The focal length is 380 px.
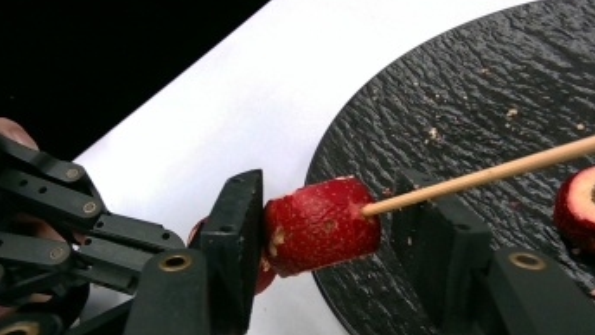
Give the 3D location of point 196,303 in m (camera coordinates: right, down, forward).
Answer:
(-0.016, 0.021, 0.058)

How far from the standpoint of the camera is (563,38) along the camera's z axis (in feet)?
0.616

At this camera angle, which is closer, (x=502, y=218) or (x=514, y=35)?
(x=502, y=218)

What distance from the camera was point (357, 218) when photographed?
8.7 cm

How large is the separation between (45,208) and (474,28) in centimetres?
23.6

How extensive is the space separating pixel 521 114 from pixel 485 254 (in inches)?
5.39

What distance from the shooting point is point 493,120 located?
0.186m

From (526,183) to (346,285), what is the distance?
8.7 cm

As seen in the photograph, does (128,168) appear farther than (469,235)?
Yes

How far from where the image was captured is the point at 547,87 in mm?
180

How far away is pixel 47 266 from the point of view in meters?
0.135

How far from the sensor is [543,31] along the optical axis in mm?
194

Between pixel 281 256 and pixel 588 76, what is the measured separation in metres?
0.172

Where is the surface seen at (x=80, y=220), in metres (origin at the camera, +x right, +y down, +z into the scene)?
(-0.088, 0.021, 0.151)

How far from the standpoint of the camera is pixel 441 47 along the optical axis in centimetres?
22.3

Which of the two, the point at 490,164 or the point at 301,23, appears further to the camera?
the point at 301,23

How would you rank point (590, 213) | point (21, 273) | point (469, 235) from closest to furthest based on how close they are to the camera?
point (469, 235) → point (590, 213) → point (21, 273)

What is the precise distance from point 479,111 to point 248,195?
0.500 feet

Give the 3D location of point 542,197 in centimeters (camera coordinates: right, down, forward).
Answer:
(9.9, 1.2, 15.0)

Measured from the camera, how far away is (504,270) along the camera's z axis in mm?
64

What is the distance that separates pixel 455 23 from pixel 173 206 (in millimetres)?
252

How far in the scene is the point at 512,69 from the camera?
0.638 feet

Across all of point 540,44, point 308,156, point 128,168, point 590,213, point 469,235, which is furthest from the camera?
point 128,168
